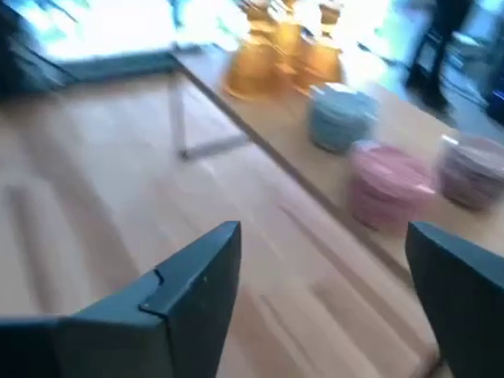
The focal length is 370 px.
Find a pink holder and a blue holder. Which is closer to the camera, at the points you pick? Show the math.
Pink holder: at (392, 180), depth ≈ 24.4 cm
Blue holder: at (342, 112), depth ≈ 31.1 cm
Comparison: 24.4 < 31.1
Closer: pink holder
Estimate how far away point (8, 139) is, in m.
0.503
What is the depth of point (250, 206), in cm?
47.6
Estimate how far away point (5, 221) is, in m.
0.399
